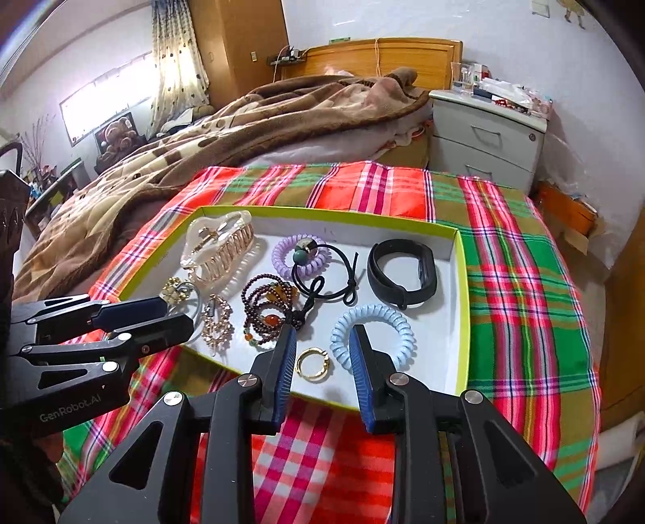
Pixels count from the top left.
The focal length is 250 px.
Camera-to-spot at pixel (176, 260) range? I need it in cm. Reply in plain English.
The depth is 24.3 cm.
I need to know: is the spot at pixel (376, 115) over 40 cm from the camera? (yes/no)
Yes.
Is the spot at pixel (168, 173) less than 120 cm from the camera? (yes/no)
Yes.
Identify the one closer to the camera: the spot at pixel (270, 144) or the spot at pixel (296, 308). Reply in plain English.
The spot at pixel (296, 308) sits closer.
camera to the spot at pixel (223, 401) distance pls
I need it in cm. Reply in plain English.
About 6.5 cm.
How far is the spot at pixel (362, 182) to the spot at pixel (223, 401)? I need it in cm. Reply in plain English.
Straight line: 28.4 cm.
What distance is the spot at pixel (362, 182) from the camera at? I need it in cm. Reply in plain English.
Estimated at 29.2 cm.
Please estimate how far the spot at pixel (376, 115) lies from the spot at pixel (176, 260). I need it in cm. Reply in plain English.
It comes to 65.9 cm.
